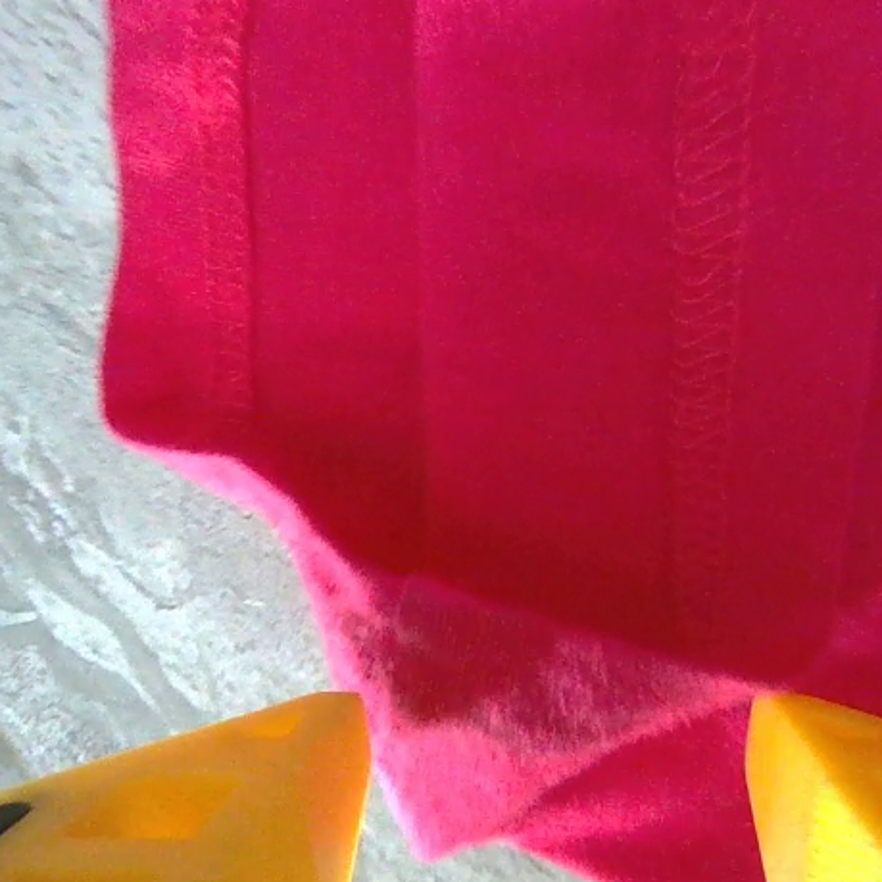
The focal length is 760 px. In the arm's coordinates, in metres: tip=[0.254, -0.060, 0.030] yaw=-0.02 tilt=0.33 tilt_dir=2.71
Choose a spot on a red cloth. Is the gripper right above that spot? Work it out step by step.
Red cloth: pixel (686, 335)
Spot straight below the gripper: (572, 699)
Error right in the picture: about 0.011 m
Error up in the picture: about 0.047 m
Picture right, in the arm's axes = (cos(yaw), sin(yaw)) = (cos(-0.02), sin(-0.02)) = (1.000, -0.020)
Picture up, in the arm's axes = (-sin(yaw), cos(yaw)) = (0.020, 1.000)
Move = error right * picture right + error up * picture up = 0.011 * (1.000, -0.020) + 0.047 * (0.020, 1.000) = (0.012, 0.047) m
Goal = tip + move = (0.254, -0.060) + (0.012, 0.047) = (0.266, -0.013) m
Length of the move = sqrt(0.012^2 + 0.047^2) = 0.049 m
Lined up (within 0.02 m)? 0.049 >= 0.02, so no
